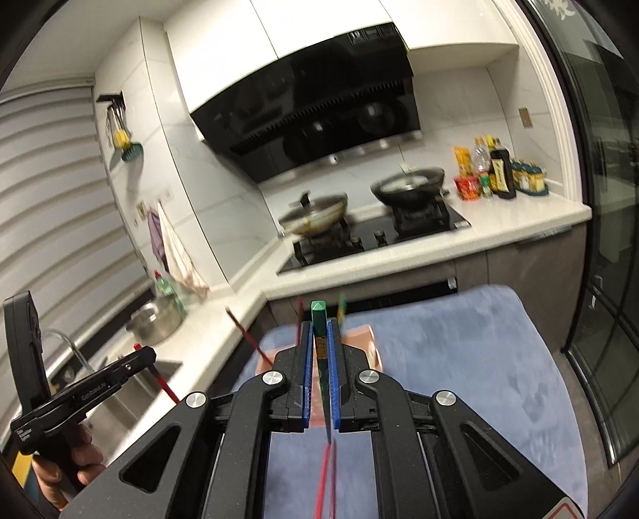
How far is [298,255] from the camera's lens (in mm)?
1061

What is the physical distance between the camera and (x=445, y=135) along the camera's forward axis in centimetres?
100.9

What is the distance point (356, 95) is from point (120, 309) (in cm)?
138.6

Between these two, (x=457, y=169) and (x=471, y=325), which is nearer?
(x=471, y=325)

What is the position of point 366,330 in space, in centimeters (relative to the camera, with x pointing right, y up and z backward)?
(6.9, -9.5, -36.9)

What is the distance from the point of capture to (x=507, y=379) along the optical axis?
0.300m

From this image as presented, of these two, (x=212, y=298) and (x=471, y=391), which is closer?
(x=471, y=391)

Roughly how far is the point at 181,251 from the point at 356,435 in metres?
0.895

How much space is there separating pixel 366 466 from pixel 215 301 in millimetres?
878

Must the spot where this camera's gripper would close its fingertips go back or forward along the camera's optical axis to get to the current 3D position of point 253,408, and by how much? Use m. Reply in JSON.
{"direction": "back", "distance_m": 0.069}

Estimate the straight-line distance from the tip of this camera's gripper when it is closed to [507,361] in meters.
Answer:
0.413

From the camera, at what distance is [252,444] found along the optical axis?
0.046 m

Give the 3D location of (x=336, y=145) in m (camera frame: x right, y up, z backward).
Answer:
(0.072, 0.584, -1.075)

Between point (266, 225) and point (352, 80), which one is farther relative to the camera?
point (266, 225)

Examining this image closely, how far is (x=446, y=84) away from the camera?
0.876 metres

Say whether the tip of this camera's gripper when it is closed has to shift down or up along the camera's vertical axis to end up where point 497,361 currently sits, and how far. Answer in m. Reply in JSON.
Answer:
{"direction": "down", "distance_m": 0.133}

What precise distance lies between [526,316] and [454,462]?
539mm

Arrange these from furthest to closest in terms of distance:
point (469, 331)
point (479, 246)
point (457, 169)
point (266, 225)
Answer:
point (266, 225) → point (457, 169) → point (479, 246) → point (469, 331)

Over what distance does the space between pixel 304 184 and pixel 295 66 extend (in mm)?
671

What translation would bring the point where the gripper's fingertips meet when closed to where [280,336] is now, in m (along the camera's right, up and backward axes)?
(-0.120, -0.159, -0.561)

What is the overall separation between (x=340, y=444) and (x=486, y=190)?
1.142 metres

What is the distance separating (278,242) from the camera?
4.556 ft

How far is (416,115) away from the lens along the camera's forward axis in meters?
0.900

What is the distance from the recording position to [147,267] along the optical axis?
1026 mm

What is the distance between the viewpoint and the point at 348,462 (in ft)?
0.980

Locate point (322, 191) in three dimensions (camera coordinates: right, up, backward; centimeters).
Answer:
(0.6, 41.1, -128.6)

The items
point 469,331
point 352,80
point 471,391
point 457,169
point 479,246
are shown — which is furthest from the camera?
point 457,169
